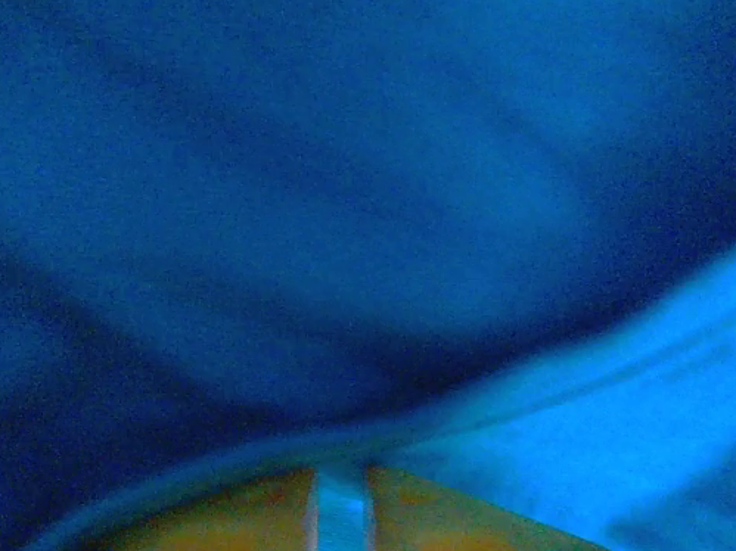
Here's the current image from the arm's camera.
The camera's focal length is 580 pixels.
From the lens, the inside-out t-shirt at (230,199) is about 8.5 centimetres away.
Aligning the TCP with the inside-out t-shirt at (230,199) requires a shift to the left.
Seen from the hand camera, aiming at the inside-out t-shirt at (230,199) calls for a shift up.
